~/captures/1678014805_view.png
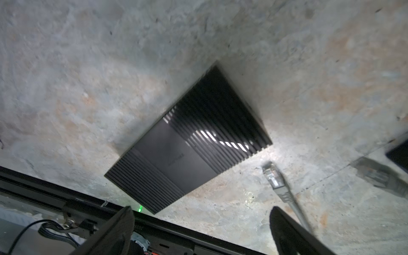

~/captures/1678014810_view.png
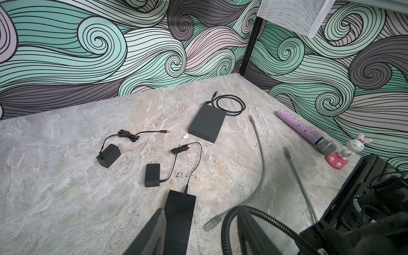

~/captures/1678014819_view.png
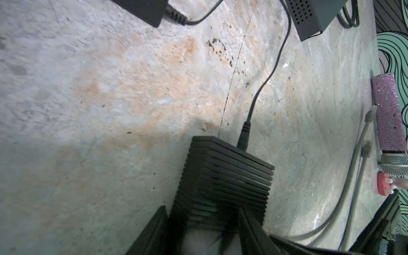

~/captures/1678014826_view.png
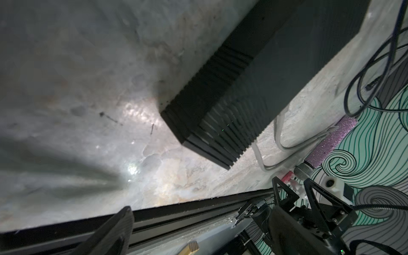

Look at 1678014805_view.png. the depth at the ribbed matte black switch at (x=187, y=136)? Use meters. 0.112
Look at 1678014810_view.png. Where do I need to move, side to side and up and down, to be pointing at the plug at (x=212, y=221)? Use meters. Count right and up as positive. [0.029, -0.234]
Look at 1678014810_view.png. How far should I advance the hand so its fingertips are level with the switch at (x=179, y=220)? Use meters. 0.131
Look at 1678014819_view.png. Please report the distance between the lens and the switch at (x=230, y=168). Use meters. 0.093
